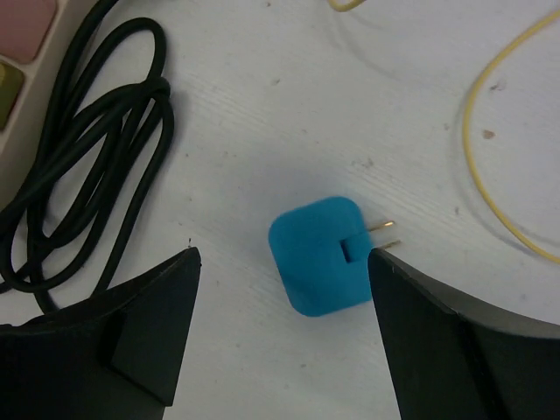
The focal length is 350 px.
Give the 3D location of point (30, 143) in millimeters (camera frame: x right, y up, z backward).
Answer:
(-159, 44, -210)

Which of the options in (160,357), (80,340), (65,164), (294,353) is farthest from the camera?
(294,353)

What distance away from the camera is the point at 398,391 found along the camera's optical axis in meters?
0.110

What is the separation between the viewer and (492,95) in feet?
0.645

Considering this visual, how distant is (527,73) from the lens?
7.63 inches

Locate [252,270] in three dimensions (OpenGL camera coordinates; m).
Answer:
(-0.022, -0.035, -0.221)

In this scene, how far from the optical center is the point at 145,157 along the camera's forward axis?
0.220 m

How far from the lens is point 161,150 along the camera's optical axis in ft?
0.688

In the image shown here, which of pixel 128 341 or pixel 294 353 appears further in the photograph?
pixel 294 353

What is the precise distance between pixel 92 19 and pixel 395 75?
0.585 feet

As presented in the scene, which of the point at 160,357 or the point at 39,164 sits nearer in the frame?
the point at 160,357

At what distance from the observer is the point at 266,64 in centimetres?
20.7

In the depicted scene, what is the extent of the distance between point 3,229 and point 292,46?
20.7 centimetres

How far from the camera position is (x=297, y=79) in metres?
0.206

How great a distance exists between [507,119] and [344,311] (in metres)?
0.149

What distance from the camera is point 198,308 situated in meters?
0.227

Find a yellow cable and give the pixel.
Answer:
(477, 175)

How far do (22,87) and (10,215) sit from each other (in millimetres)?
75
